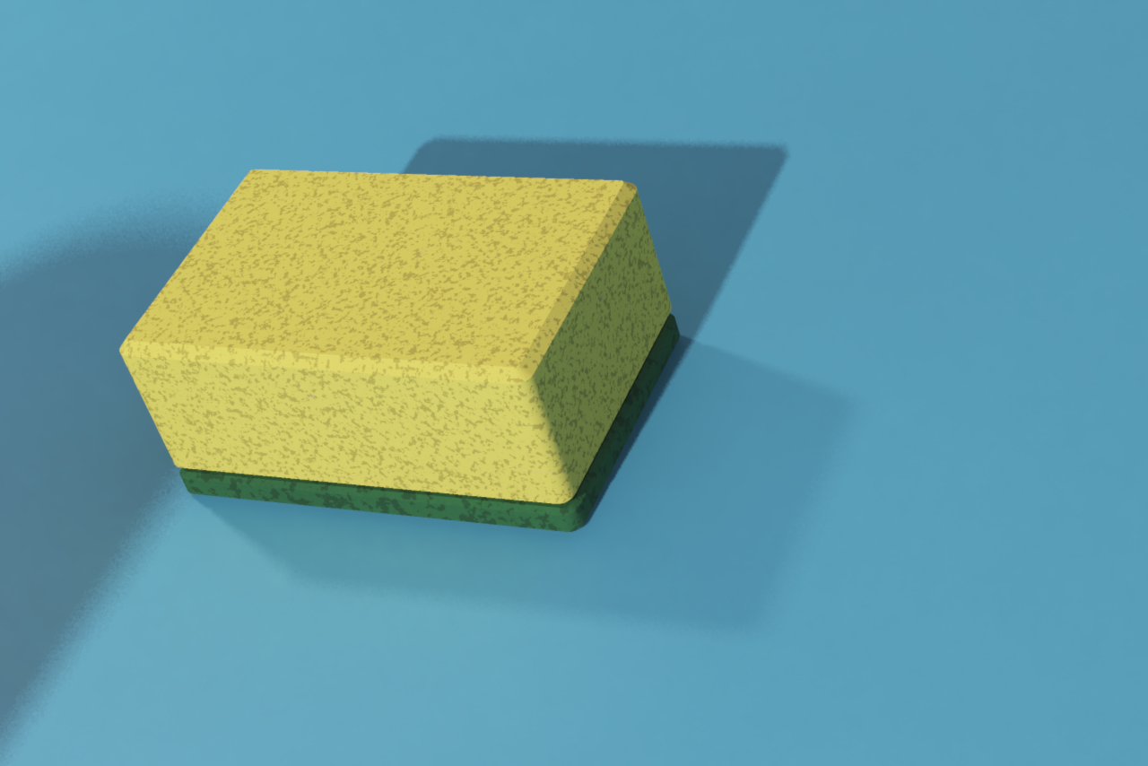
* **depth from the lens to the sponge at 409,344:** 0.418m
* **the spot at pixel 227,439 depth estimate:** 0.447m
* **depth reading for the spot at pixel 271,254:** 0.450m
